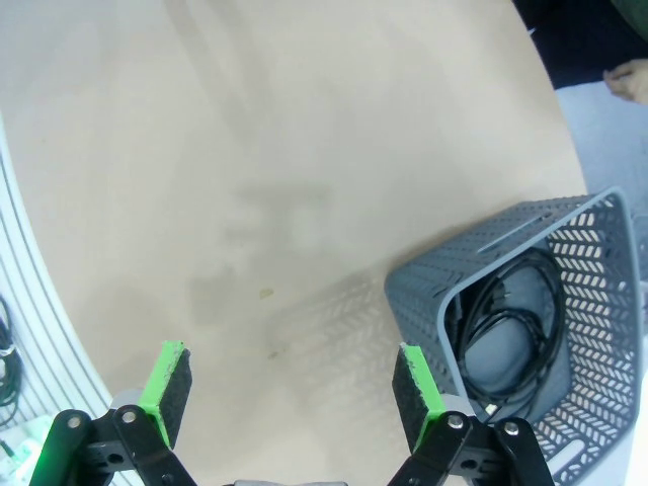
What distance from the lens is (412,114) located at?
332 mm

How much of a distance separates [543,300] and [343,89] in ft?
1.05

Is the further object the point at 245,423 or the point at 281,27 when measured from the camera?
the point at 245,423

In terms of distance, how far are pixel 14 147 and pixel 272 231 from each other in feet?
0.93

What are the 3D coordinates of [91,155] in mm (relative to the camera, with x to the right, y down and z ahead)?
(-212, -87, 282)

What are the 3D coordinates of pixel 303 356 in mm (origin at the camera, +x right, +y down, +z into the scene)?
(-19, 99, 333)

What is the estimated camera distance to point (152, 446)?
0.235 ft

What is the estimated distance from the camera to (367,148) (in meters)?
0.33

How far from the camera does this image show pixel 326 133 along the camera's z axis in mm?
319

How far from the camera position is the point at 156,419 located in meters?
0.09

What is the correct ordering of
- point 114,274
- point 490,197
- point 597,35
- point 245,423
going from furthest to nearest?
1. point 597,35
2. point 490,197
3. point 245,423
4. point 114,274

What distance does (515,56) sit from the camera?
347mm

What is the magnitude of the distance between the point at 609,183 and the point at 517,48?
5.321 ft

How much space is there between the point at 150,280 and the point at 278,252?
119 mm

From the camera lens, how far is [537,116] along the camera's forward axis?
0.36 metres

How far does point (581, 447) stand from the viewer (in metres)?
0.31

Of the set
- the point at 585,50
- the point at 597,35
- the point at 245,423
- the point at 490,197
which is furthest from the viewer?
the point at 585,50

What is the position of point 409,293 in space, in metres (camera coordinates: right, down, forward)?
(0.067, 0.033, 0.284)

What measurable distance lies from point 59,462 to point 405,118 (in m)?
0.35

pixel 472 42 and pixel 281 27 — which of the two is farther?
pixel 472 42

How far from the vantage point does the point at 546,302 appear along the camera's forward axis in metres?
0.38

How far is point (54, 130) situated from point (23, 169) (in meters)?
0.05

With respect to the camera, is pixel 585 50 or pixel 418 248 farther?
pixel 585 50
